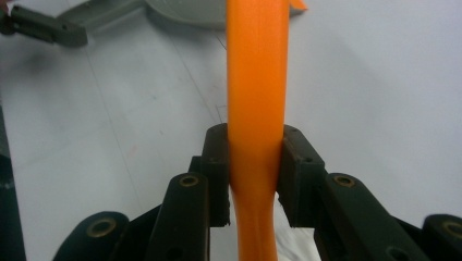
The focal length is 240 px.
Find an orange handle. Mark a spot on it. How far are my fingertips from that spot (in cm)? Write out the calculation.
Where the fingertips would meet: pixel (249, 148), depth ≈ 11.2 cm
Orange handle: pixel (257, 20), depth ≈ 7.9 cm
Ahead = object depth − fingertip depth = 7.9 − 11.2 = -3.3 cm
Right of the fingertips ≈ 0.0 cm
Down from the fingertips ≈ -4.5 cm
Total distance = √(ahead² + right² + down²) = √((-3.3)² + 0.0² + (-4.5)²) = 5.6 cm
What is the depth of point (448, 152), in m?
0.18
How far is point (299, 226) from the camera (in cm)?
8.0
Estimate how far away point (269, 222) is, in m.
0.10
